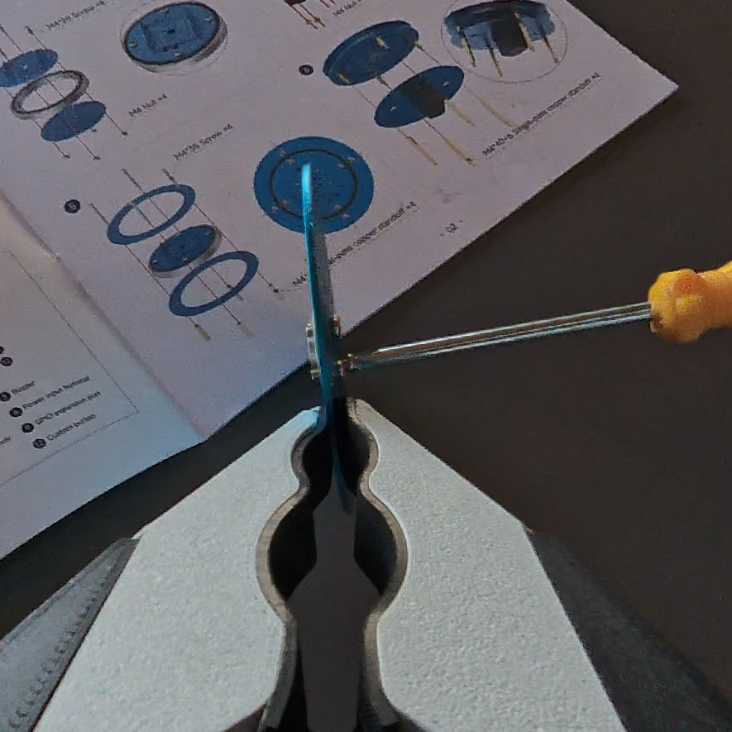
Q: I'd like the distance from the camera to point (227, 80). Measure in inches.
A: About 10 in from the camera.
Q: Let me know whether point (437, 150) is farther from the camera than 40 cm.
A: No.
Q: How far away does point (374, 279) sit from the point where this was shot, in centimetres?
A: Maybe 22 cm.
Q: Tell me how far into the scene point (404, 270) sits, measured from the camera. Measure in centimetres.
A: That's 22 cm.
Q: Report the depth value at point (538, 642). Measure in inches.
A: 3 in, roughly.
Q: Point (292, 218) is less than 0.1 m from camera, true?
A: No.
